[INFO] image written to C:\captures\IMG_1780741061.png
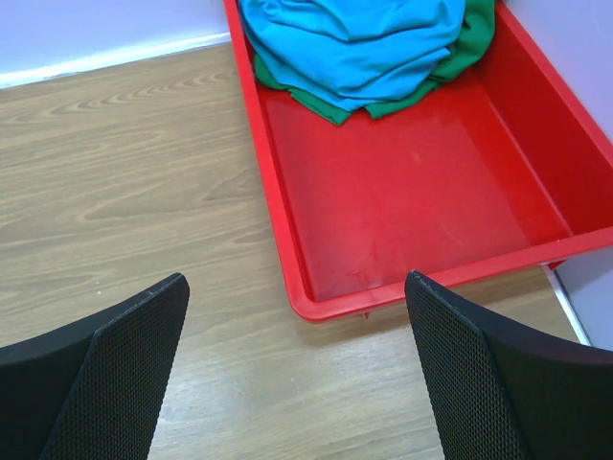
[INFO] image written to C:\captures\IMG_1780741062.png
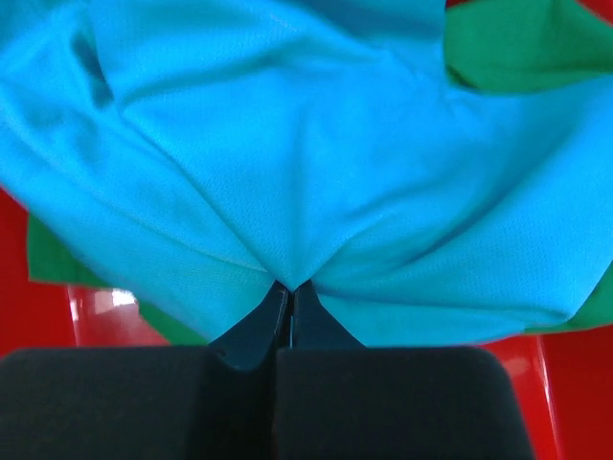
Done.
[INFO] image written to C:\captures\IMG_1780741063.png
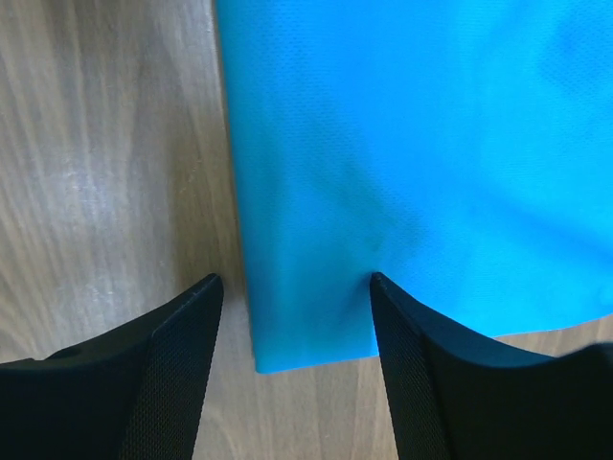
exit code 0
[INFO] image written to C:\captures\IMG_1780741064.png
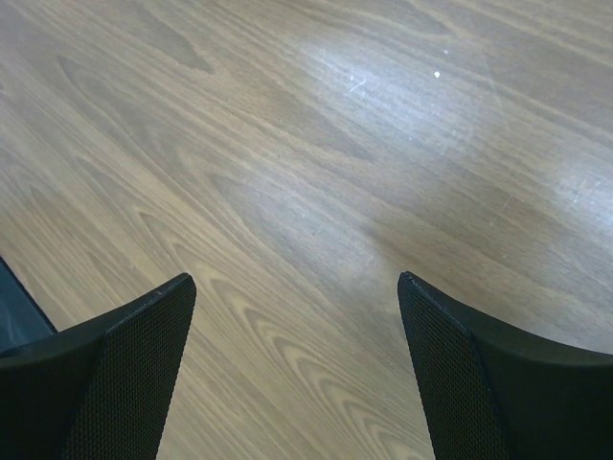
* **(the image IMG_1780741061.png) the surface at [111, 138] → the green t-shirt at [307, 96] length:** 24.2 cm
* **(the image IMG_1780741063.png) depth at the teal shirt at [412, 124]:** 13.9 cm
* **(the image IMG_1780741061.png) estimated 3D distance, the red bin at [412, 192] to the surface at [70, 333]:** 35.1 cm
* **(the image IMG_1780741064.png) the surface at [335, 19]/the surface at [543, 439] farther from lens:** the surface at [335, 19]
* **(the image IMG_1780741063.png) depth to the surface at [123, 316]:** 14.8 cm
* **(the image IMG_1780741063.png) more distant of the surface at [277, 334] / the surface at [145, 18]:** the surface at [277, 334]
